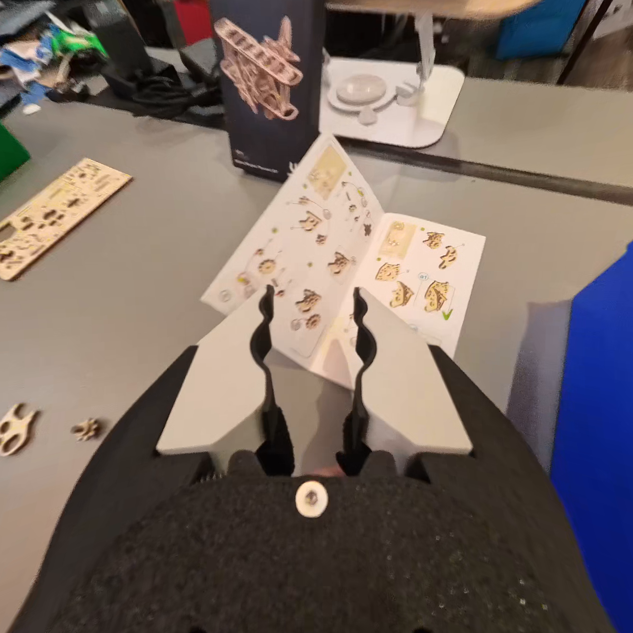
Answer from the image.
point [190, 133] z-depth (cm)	35.1
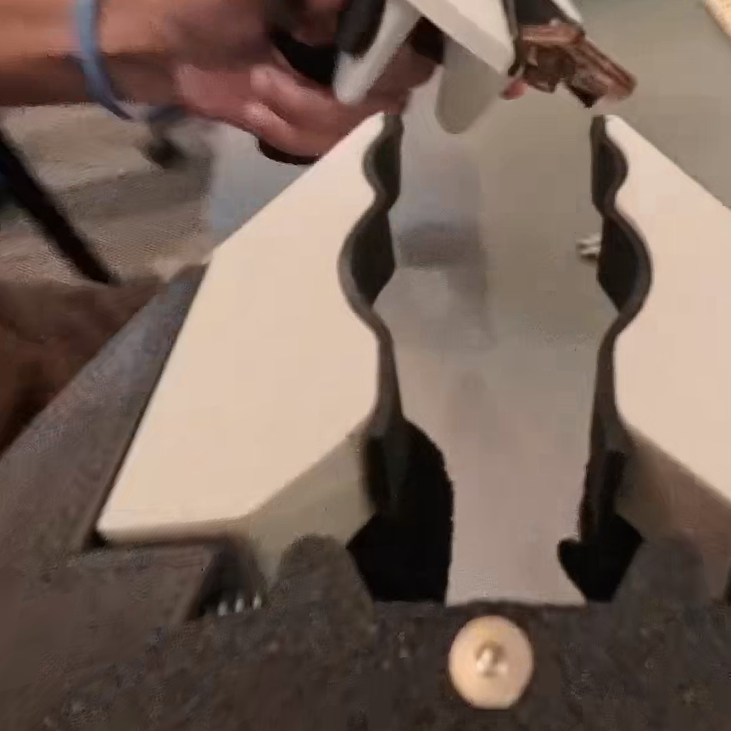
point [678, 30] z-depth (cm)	34.7
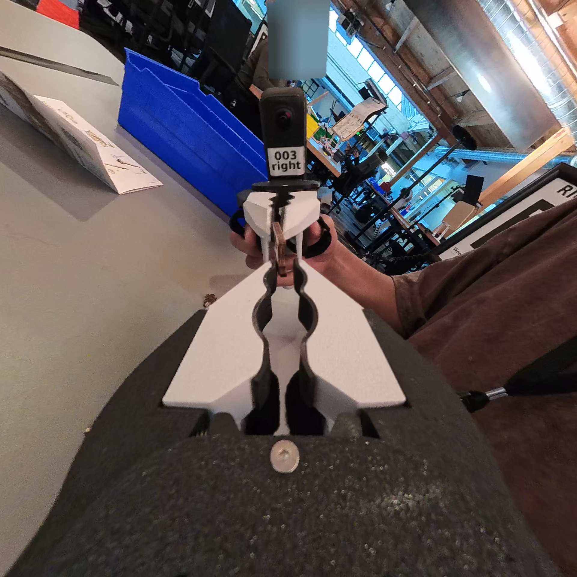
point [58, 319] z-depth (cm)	17.9
